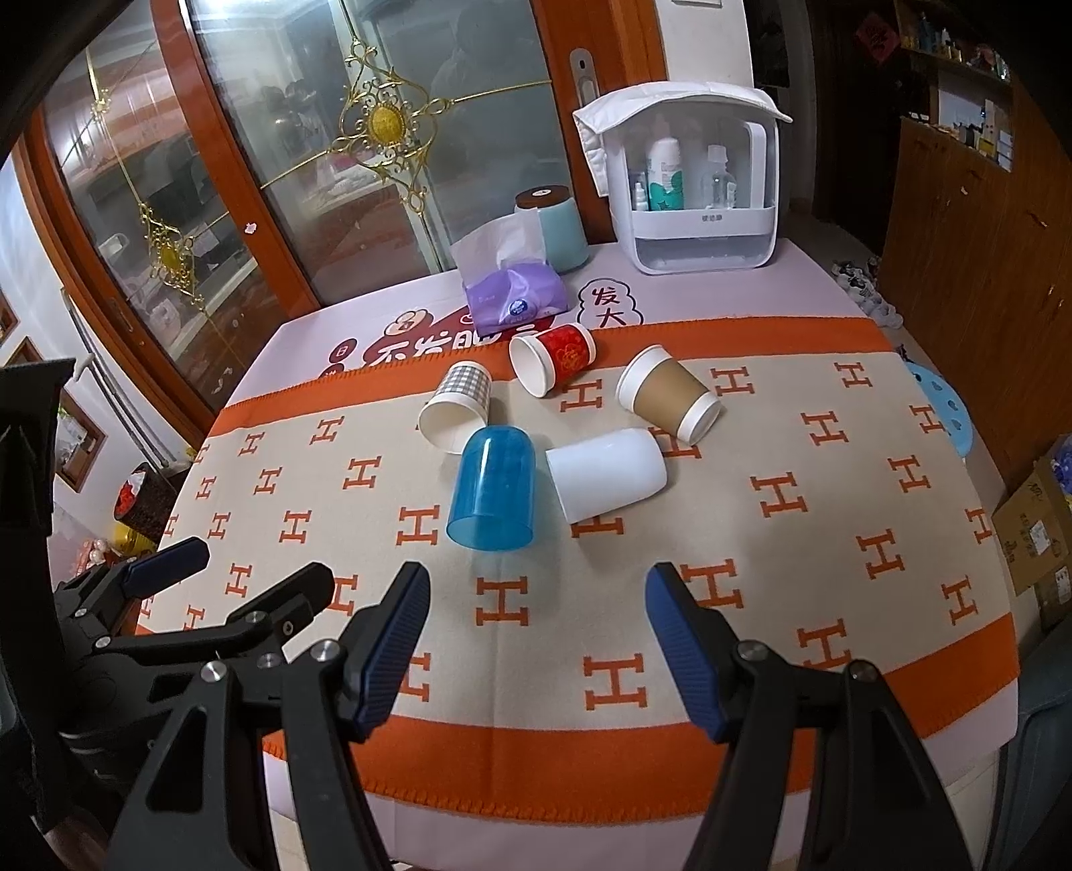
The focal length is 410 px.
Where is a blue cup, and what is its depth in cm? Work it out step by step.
Location: (496, 473)
Edges: (489, 551), (493, 426)
Span in the image = sqrt((493 - 489)**2 + (551 - 426)**2) = 125 px
Actual span ~ 11.1 cm
Distance = focal length * actual span / span in the image = 410 * 11.1 / 125 = 36.4 cm
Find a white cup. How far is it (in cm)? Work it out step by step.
Location: (604, 473)
Edges: (555, 488), (661, 454)
Span in the image = sqrt((661 - 555)**2 + (488 - 454)**2) = 111 px
Actual span ~ 9.3 cm
Distance = focal length * actual span / span in the image = 410 * 9.3 / 111 = 34.4 cm
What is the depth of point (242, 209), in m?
0.57
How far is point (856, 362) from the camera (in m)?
0.40
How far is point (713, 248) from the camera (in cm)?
54.5
